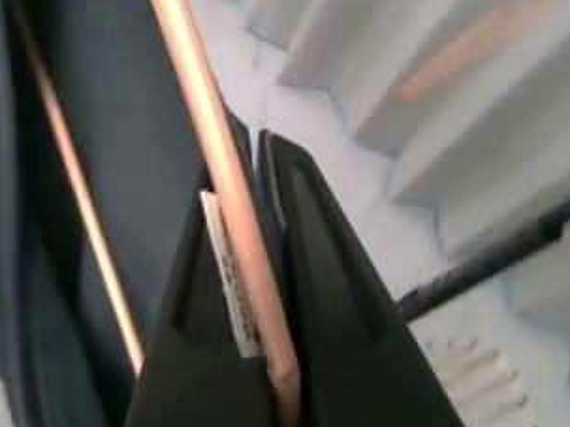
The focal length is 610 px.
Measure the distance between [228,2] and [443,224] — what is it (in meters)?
0.807

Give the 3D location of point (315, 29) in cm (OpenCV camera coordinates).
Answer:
(7.0, -44.0, 144.9)

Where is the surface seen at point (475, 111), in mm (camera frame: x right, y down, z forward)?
(378, -206, 1272)

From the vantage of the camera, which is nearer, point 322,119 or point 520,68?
point 520,68

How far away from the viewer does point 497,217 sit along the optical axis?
4.454ft

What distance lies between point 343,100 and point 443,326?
1.925 ft

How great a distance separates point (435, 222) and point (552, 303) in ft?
0.993

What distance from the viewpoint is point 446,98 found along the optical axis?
1.367 m

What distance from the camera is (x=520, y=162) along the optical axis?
4.271ft

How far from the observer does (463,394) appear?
0.998 m

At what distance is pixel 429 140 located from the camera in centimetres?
142.0

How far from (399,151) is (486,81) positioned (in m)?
0.326

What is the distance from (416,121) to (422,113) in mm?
31

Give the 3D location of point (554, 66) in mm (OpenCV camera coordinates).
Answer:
(472, -261, 1127)

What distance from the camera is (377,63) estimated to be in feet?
4.688

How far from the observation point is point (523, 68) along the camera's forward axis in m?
1.158

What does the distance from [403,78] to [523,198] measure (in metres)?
0.352

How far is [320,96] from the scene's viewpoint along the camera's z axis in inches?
62.66

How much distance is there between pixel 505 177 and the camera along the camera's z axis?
1.340 meters
